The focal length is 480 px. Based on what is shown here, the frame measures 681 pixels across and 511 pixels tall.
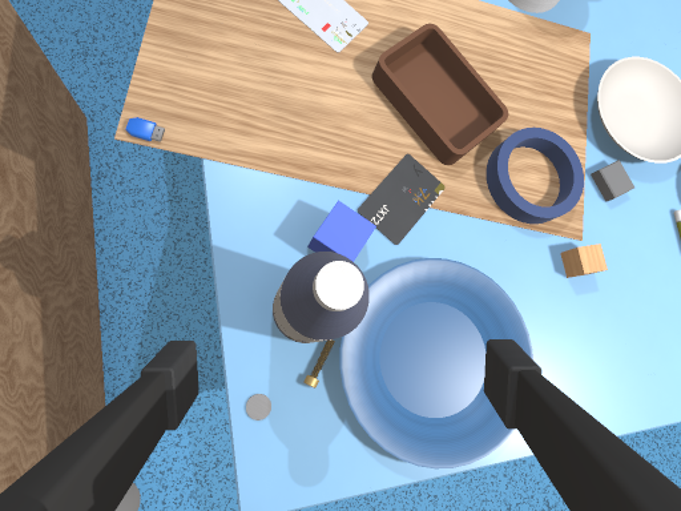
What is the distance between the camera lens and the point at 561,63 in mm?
565

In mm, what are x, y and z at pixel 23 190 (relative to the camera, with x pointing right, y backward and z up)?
(-454, -690, 92)

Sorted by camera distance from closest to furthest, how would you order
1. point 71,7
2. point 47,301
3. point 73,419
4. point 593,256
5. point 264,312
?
point 264,312, point 593,256, point 47,301, point 73,419, point 71,7

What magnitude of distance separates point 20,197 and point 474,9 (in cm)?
64.9

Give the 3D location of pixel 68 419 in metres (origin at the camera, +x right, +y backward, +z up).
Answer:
(-0.430, -0.762, -0.260)

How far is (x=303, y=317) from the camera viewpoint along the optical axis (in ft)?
1.06

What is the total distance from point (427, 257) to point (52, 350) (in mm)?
595

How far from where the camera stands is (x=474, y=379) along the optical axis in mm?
465

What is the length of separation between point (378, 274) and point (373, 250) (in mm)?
24

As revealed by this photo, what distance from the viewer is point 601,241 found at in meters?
0.53

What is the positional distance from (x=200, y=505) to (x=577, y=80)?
3.232 ft

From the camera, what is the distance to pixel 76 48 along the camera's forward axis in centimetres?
110.0

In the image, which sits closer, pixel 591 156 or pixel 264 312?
pixel 264 312

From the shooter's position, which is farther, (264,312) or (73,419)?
(73,419)

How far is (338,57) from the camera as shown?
50.9 centimetres

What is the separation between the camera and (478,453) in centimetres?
43.8

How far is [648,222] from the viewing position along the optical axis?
1.791 feet
